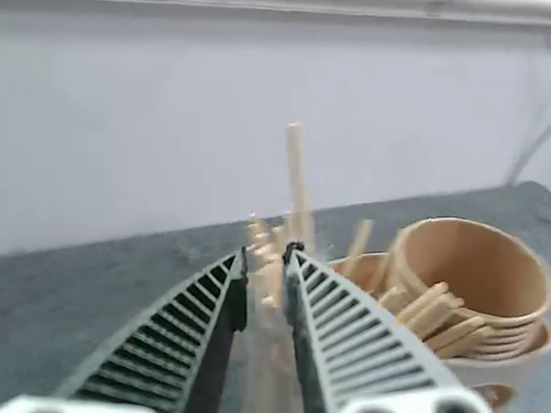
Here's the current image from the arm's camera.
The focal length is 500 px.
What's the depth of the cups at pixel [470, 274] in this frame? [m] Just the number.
0.287

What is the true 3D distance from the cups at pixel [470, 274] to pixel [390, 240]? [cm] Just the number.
28.9

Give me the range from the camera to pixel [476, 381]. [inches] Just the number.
9.5

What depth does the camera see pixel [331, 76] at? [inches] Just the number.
20.0

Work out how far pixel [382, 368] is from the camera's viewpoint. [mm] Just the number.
87

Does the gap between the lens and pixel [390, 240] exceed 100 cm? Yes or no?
No

